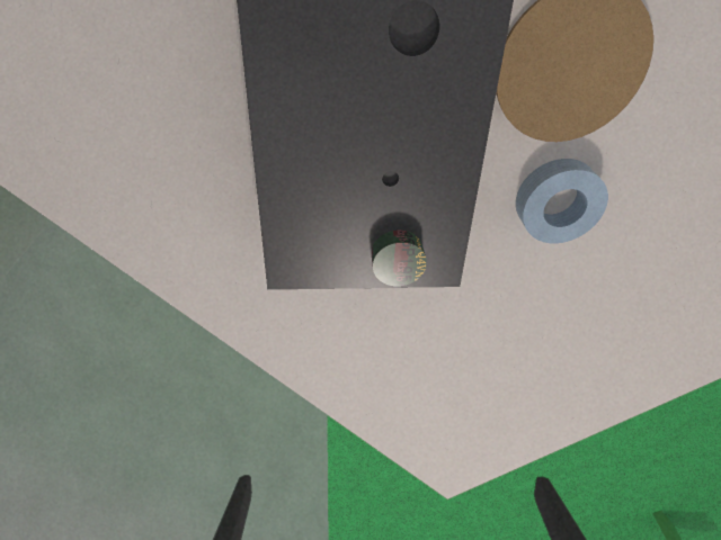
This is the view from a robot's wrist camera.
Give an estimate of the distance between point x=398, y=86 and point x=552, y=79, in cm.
12 centimetres
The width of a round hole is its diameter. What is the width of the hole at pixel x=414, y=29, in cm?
3 centimetres
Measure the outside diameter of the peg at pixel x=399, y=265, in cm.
4 centimetres
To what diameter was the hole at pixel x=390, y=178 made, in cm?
1 centimetre
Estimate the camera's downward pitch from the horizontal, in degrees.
53 deg
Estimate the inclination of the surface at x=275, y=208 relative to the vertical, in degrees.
90 deg
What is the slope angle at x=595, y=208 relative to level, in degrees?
0 deg
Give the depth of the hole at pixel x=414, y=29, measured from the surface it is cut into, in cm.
1 centimetre
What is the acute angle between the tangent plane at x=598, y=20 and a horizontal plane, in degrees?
0 deg
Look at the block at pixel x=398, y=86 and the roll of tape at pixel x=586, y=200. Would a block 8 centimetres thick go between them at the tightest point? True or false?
false
